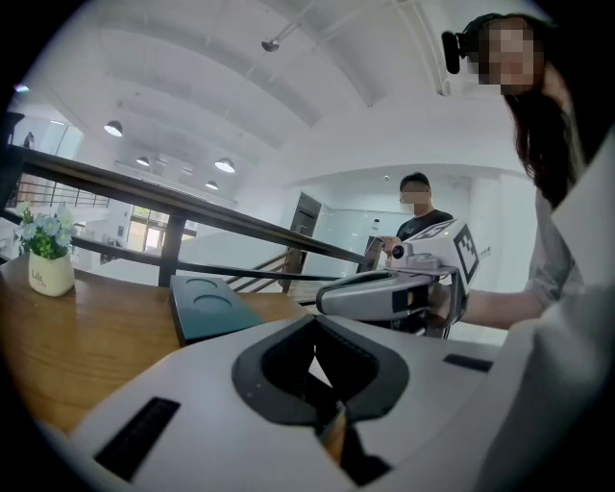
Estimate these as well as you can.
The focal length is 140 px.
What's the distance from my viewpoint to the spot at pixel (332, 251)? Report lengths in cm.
Roughly 93 centimetres.
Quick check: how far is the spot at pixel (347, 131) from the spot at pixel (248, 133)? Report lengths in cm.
Roughly 267 centimetres.
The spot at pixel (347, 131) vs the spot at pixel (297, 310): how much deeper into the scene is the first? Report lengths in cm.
Roughly 165 centimetres.
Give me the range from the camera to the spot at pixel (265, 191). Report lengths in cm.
Roughly 384 centimetres.
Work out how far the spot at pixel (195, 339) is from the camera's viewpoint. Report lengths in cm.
Roughly 15 centimetres.
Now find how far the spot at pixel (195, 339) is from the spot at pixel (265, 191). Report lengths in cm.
Roughly 418 centimetres.
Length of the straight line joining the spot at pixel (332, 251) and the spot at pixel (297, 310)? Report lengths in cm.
Roughly 52 centimetres.
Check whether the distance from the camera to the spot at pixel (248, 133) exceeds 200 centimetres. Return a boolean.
True
